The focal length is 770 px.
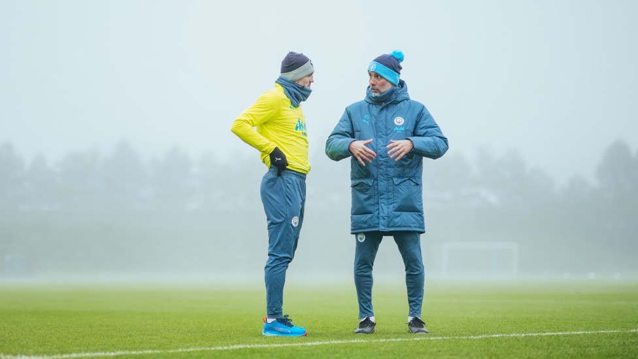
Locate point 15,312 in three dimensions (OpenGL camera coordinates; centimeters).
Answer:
(-343, -150, -872)

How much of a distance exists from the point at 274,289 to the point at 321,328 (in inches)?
39.8

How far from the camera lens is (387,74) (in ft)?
18.3

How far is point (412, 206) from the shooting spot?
5.41 metres

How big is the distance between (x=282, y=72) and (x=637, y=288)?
18923mm

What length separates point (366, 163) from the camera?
547 cm

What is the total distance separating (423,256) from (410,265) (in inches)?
2205

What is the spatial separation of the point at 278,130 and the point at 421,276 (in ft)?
4.77

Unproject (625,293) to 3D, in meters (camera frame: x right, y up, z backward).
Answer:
(6.38, -2.37, -16.05)

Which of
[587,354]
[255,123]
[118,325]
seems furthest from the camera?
[118,325]

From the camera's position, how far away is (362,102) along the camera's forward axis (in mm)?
5742

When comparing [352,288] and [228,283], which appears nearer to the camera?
[352,288]

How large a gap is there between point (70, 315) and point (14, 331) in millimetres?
2218

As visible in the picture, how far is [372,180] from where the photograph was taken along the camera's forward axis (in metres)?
5.48

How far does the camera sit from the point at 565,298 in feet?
43.7

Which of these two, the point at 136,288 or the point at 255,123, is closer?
the point at 255,123

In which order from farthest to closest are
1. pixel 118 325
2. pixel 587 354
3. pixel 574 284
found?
pixel 574 284
pixel 118 325
pixel 587 354

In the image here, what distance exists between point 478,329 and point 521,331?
0.41 m

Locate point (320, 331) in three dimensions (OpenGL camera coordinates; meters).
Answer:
(0.01, -1.13, -5.71)

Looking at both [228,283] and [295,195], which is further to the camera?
[228,283]

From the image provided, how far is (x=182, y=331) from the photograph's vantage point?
18.9 feet

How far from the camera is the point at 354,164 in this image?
5.56 metres

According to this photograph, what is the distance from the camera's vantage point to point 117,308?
32.4 feet
